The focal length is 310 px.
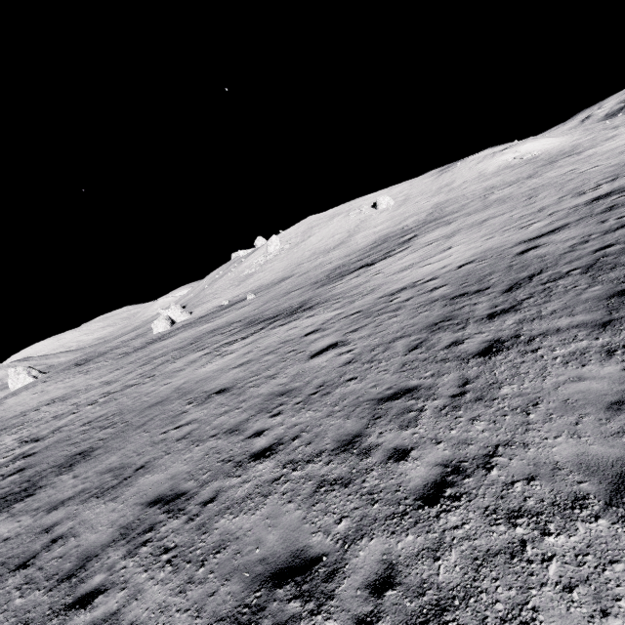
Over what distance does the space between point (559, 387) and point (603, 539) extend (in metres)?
2.76

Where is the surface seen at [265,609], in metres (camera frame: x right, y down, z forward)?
(-0.60, 3.76, 3.95)

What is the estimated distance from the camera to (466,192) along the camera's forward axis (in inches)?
1724

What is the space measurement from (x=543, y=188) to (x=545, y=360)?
91.5 feet

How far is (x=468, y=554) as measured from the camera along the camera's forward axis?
3600mm

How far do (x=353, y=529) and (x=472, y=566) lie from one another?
1599 millimetres

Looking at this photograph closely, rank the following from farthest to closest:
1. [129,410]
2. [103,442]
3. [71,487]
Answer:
[129,410], [103,442], [71,487]

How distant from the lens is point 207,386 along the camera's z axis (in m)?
14.1

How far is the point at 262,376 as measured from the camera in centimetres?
1234

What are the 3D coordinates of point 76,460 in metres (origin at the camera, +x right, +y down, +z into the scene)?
(-9.15, 5.74, 12.12)

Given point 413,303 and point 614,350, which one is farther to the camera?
point 413,303

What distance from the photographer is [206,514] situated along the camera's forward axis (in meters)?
6.11

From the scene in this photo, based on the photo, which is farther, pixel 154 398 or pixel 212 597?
pixel 154 398

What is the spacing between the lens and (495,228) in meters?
20.2

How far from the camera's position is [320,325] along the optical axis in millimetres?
15703

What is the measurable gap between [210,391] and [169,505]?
6.60 m

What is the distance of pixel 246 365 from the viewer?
14578 mm

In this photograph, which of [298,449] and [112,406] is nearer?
[298,449]

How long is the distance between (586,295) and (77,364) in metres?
58.4

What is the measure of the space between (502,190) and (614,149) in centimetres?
995

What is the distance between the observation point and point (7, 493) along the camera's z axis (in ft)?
38.8

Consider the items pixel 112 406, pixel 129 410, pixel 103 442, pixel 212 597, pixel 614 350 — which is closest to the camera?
pixel 212 597

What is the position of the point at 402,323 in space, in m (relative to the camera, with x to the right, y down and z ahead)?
(3.31, 0.41, 11.45)
